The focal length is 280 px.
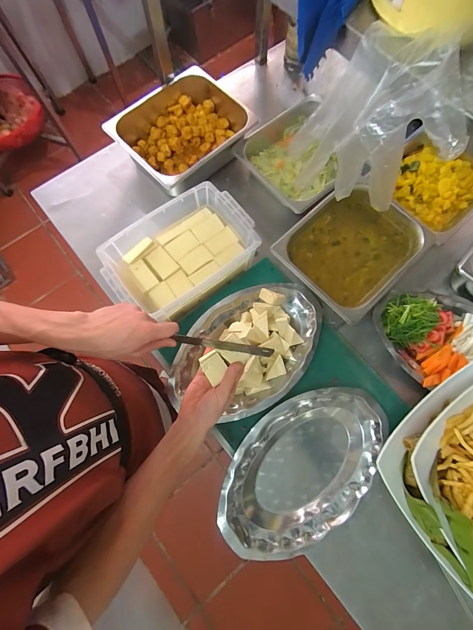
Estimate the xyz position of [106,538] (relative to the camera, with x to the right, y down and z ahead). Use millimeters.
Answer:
(-169, 291, 363)

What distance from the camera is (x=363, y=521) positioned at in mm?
606

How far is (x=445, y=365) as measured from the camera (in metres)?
0.669

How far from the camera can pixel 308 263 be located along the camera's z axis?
2.429ft

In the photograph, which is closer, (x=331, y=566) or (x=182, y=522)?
(x=331, y=566)

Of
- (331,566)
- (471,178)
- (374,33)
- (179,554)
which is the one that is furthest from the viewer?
(179,554)

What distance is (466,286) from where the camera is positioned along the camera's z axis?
718mm

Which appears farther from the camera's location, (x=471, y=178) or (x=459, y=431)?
(x=471, y=178)

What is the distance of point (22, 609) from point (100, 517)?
0.529 ft

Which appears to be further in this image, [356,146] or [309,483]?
[309,483]

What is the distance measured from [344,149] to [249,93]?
0.844m

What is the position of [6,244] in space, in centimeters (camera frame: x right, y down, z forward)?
(-162.6, -49.7, 198.0)

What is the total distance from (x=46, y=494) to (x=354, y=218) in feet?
2.815

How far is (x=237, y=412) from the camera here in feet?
1.967

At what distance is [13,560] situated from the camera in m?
0.208

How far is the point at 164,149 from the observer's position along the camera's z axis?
2.819 feet

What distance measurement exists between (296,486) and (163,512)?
1249 mm

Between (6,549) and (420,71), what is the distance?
1.976ft

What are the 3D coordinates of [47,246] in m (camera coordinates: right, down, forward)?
(-1.342, -0.489, 1.983)

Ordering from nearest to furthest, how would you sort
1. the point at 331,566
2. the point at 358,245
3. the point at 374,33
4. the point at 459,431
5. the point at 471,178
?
1. the point at 374,33
2. the point at 459,431
3. the point at 331,566
4. the point at 358,245
5. the point at 471,178

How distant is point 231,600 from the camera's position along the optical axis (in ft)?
4.313

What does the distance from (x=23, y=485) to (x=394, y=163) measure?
1.820ft

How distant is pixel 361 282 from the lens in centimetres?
73.1
